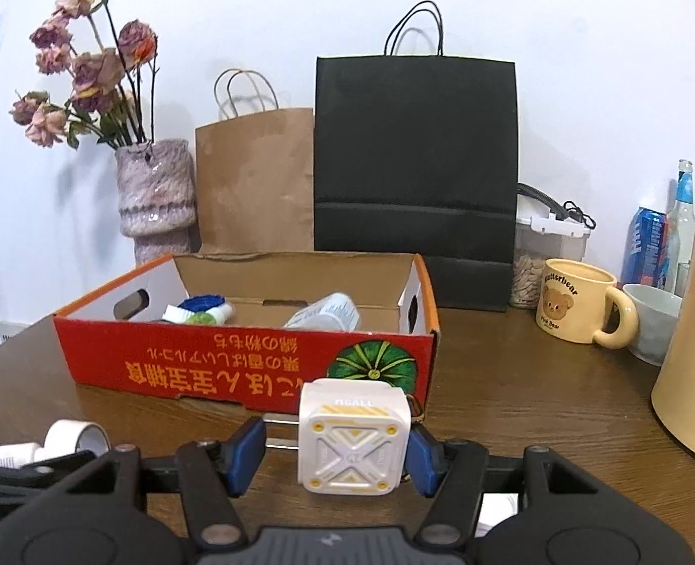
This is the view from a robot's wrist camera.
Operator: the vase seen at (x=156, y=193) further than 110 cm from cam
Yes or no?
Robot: No
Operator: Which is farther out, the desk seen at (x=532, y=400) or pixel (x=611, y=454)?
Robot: It's the desk seen at (x=532, y=400).
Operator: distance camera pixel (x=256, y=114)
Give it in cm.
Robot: Roughly 51.1 cm from the viewpoint.
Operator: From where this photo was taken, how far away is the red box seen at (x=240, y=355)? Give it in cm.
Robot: Around 24.5 cm.
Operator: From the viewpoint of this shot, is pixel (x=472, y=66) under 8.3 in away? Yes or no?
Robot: No
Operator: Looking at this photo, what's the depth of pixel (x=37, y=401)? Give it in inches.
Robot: It's roughly 9.9 in from the lens.
